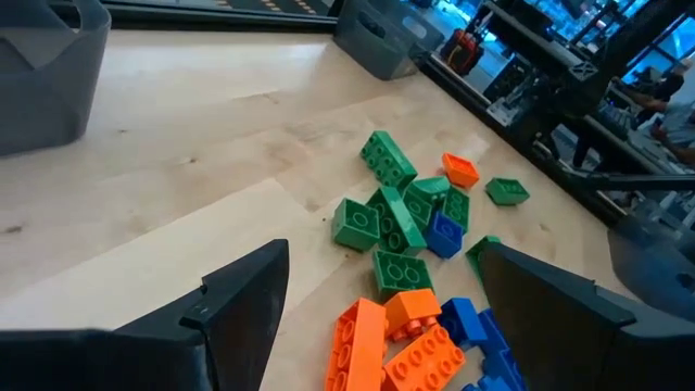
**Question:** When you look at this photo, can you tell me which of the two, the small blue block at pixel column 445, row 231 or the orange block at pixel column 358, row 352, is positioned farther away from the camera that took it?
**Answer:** the small blue block

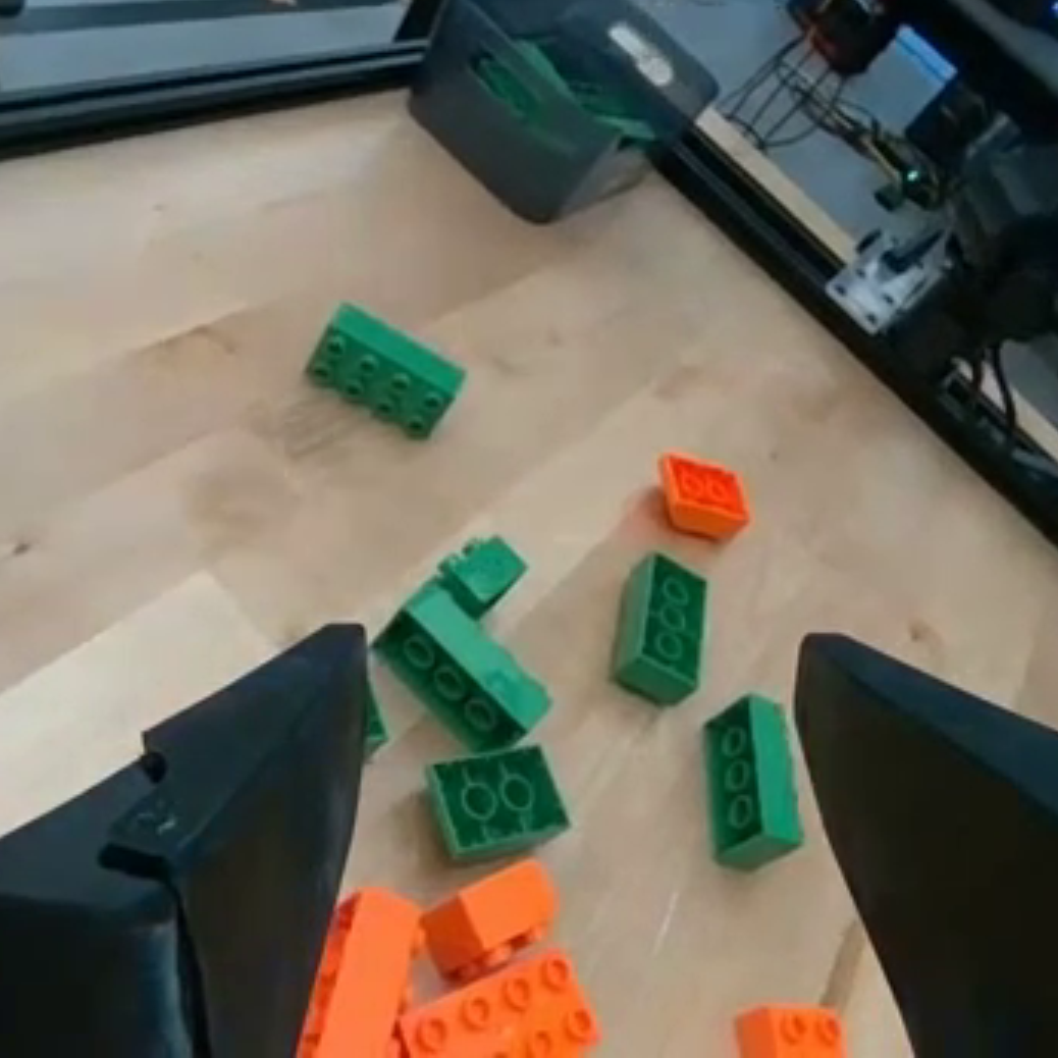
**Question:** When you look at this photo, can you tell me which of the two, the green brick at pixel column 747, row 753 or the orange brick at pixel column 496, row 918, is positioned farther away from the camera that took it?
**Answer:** the green brick

